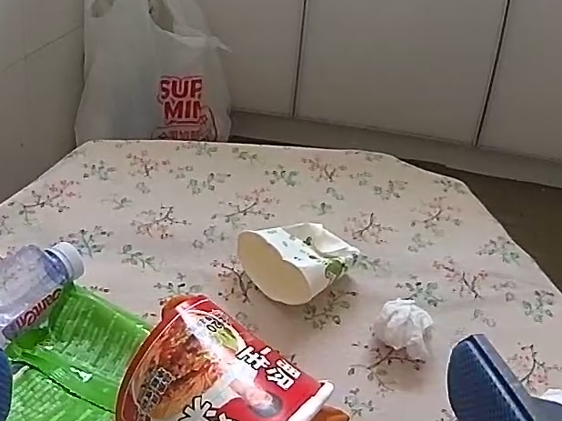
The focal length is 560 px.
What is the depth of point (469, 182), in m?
1.149
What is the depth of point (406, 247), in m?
0.516
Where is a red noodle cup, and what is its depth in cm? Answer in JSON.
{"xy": [217, 388], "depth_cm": 23.8}
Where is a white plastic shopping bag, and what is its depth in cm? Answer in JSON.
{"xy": [141, 55], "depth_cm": 94.9}
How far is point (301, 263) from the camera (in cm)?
42.0
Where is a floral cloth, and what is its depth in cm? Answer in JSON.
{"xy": [258, 193], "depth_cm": 58.9}
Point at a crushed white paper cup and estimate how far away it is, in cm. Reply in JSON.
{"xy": [296, 259], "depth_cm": 43.2}
